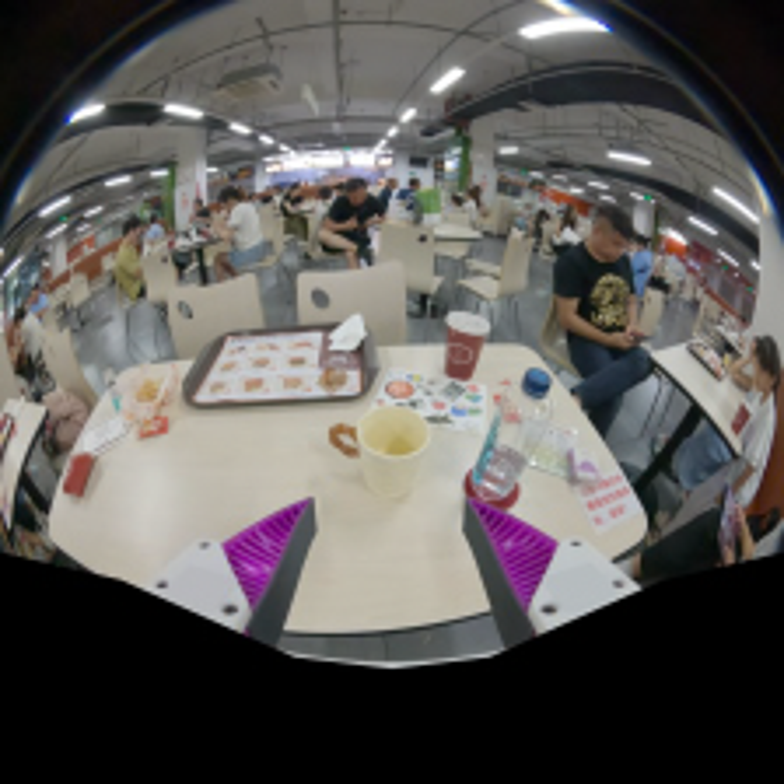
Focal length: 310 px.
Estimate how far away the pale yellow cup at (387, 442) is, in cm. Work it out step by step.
Physical span ≈ 10.0 cm
Edges: (365, 416), (414, 475)
Span in pixels = √((414 - 365)² + (475 - 416)²) = 77 px
Distance from the camera = focal length · physical span / span in pixels = 310 · 10.0 / 77 = 40.3 cm
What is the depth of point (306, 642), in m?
0.749
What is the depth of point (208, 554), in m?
0.078
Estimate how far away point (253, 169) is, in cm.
528.4
